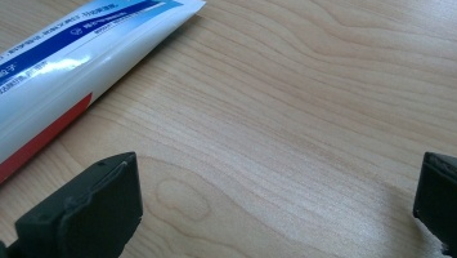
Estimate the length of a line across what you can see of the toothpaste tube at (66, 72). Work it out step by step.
Physical size: about 3.9 cm
Endpoints: (33, 35), (93, 102)
Size in pixels = sqrt((93 - 33)^2 + (102 - 35)^2) = 90 px
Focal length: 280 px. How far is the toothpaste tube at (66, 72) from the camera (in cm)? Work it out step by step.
Distance = focal length * physical size / size in pixels = 280 * 3.9 / 90 = 12.1 cm
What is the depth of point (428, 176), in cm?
7.9
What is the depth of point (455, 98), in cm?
12.2
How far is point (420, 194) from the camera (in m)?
0.083
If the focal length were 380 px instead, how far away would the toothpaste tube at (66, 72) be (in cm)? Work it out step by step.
Distance = focal length * physical size / size in pixels = 380 * 3.9 / 90 = 16.5 cm
